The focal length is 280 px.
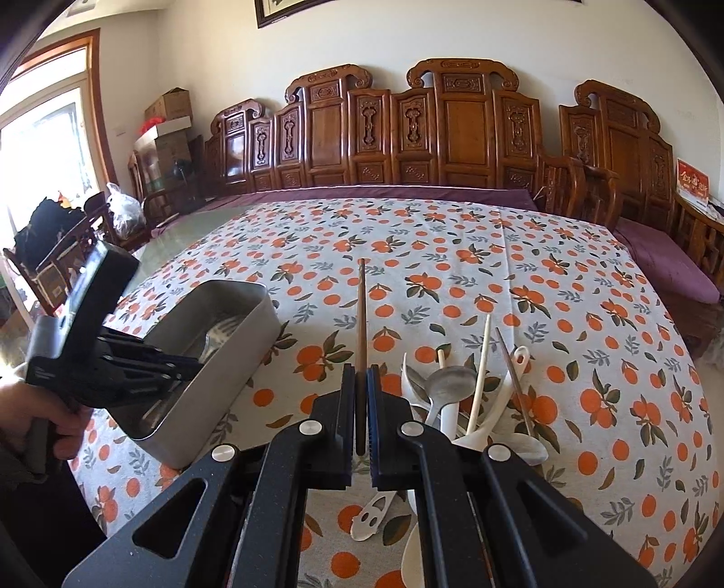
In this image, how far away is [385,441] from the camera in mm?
77

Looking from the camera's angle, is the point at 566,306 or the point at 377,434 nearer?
the point at 377,434

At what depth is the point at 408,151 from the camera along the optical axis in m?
1.146

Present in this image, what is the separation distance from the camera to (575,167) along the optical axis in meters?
0.491

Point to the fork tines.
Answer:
[226, 328]

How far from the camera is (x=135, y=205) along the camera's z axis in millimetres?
1378

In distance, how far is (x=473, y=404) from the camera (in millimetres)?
197

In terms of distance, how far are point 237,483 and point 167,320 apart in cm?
28.3

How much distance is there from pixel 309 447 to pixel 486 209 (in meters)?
0.622

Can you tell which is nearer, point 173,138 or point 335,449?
point 335,449

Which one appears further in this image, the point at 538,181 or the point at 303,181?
the point at 303,181

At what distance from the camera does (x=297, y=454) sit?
0.067 m

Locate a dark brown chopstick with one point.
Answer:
(360, 311)

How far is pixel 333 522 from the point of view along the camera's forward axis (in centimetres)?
14.4

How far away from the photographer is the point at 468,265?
373 mm

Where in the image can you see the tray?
[217, 362]

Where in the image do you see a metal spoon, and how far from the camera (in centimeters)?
(447, 382), 21.5 centimeters

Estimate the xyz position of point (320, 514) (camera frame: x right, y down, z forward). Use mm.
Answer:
(-27, 142, 149)

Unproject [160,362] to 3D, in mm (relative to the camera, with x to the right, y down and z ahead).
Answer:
(-177, 51, 197)

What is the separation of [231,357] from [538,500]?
24.1 cm

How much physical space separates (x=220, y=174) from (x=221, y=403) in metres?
1.964
